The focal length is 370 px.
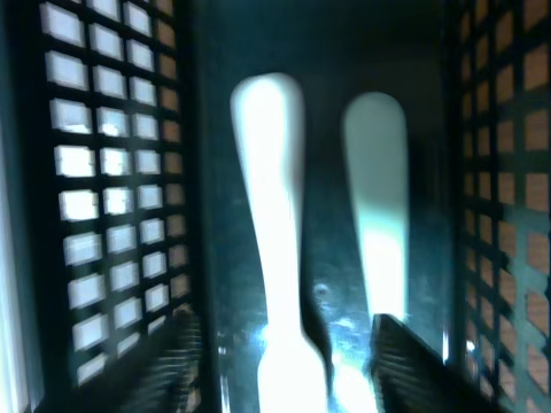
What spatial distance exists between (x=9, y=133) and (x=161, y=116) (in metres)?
0.056

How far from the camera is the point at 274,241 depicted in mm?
153

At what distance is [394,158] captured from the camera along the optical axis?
0.136 m

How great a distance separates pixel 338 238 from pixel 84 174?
0.090 m

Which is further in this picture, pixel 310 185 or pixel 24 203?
pixel 310 185

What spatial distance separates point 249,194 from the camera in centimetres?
15.6

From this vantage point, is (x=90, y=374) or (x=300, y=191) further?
(x=300, y=191)

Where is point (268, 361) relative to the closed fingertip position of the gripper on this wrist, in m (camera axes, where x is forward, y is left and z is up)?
(0.063, 0.005, -0.031)

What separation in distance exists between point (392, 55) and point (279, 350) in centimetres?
12.4

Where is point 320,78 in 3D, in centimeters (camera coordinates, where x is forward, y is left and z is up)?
(14.4, -1.8, 5.0)

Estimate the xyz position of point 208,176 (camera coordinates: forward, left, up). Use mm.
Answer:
(161, 29, 13)

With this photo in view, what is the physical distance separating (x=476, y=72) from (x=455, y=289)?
0.073 metres

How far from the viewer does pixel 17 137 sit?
8.9 centimetres

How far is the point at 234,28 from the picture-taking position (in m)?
0.154

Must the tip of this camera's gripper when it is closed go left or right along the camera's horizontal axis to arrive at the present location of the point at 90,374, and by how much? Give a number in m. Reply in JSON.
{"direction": "left", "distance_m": 0.055}

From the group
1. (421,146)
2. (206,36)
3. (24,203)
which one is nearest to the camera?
(24,203)

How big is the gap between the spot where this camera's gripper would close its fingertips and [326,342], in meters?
0.058

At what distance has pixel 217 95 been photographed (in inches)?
6.25

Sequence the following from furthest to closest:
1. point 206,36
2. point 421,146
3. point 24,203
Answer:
point 206,36
point 421,146
point 24,203

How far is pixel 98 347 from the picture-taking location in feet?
0.361

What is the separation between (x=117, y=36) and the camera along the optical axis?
11.8 cm

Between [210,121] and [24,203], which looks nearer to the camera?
[24,203]

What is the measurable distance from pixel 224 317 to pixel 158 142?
0.079 meters

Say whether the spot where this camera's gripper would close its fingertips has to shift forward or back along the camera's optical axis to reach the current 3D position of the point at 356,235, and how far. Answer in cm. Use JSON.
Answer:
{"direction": "forward", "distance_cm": 4.8}

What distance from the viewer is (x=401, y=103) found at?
137 mm

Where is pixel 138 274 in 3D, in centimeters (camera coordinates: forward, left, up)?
(12.6, 4.6, -2.3)
